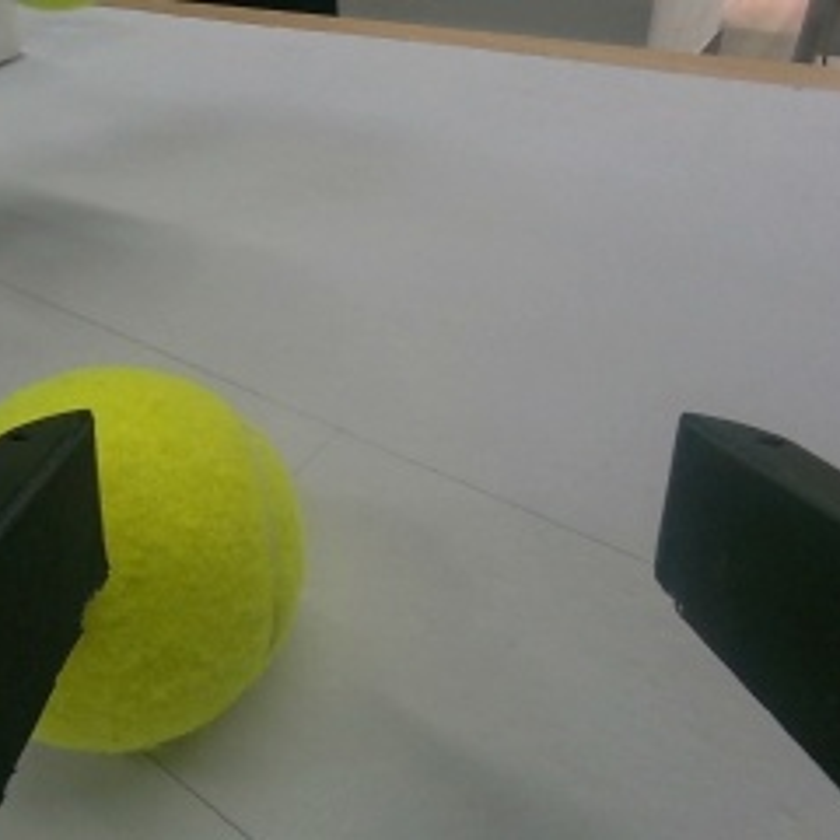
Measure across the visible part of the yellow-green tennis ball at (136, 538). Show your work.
True size ≈ 6.2 cm
Endpoints: (73, 373), (206, 720)
Size in the image = √((206 − 73)² + (720 − 373)²) = 372 px
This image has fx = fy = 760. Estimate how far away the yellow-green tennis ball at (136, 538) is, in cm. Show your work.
Distance from the camera = focal length × true size ÷ size in the image = 760 × 6.2 ÷ 372 = 12.7 cm
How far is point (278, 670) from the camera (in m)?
0.155
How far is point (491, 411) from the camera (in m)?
0.206
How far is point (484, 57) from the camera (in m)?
0.418
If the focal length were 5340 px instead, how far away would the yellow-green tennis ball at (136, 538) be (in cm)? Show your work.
Distance from the camera = focal length × true size ÷ size in the image = 5340 × 6.2 ÷ 372 = 89.0 cm
